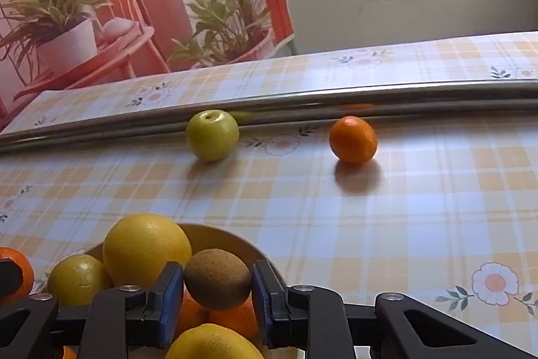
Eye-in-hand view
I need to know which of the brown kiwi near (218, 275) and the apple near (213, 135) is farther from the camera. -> the apple
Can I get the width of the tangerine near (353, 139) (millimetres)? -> 40 millimetres
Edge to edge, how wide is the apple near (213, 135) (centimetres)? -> 5 centimetres
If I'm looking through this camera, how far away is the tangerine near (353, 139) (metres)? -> 0.29 metres
